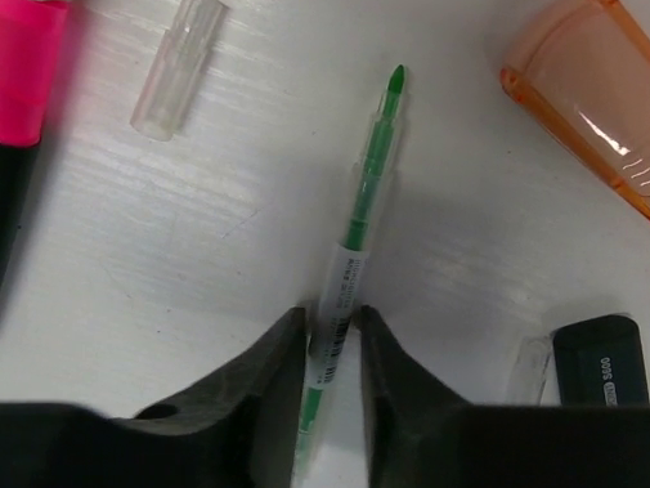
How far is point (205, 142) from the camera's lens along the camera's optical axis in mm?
127

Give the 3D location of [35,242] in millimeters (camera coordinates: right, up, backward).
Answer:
(-80, 0, -142)

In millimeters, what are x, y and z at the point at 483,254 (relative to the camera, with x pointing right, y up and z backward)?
(44, -3, -137)

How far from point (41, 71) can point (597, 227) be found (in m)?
0.140

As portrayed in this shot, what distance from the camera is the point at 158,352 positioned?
158 millimetres

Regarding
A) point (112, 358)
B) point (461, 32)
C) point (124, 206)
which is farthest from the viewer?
point (112, 358)

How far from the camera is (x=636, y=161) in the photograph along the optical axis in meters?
0.111

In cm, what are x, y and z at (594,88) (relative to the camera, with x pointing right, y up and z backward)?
(5.7, 3.3, -10.4)

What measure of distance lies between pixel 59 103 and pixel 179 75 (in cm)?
3.0

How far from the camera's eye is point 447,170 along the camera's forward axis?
12.7cm

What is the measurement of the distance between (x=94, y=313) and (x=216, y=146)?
66 millimetres

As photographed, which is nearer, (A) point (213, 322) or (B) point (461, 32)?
(B) point (461, 32)

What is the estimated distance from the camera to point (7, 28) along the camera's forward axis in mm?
105

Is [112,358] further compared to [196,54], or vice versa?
[112,358]

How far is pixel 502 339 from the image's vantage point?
15.0 centimetres

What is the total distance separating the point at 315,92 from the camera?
12.0 cm

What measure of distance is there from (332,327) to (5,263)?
0.296 ft

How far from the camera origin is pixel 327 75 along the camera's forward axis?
0.389 feet

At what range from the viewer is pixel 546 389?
158mm

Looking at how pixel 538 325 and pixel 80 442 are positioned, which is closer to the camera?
pixel 80 442

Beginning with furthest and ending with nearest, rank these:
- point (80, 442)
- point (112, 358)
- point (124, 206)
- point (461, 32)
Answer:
point (112, 358) → point (124, 206) → point (461, 32) → point (80, 442)

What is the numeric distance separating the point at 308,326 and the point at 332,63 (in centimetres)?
7.4

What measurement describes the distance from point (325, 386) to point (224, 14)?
10.9cm
